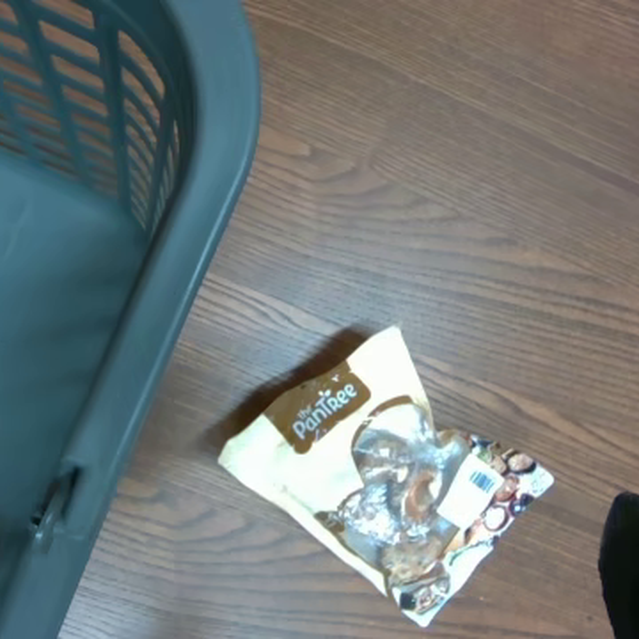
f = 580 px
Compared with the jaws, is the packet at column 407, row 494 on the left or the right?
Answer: right
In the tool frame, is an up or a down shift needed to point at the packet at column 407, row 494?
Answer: down
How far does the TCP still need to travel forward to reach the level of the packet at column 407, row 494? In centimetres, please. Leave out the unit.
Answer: 24.8
